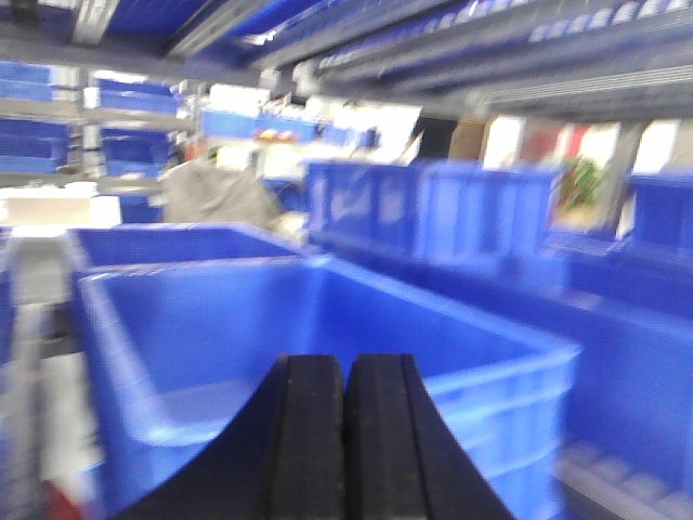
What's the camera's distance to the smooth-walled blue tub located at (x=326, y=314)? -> I'd estimate 70.1 centimeters.
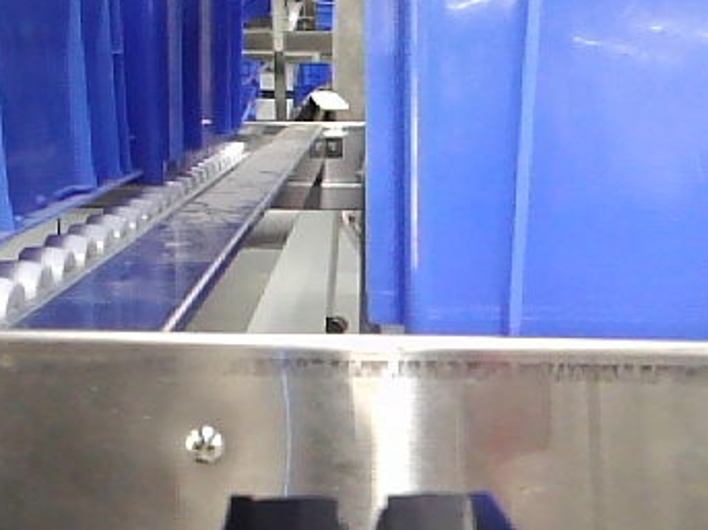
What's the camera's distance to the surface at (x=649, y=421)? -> I'd estimate 25.0 centimeters.
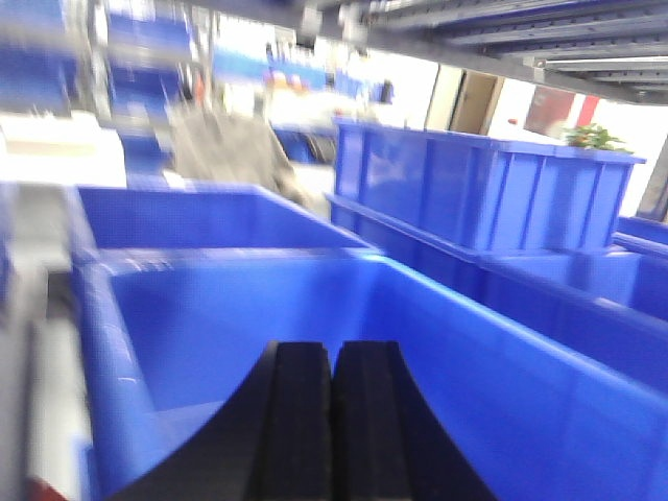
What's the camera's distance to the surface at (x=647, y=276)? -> I'd estimate 79.1 centimeters.
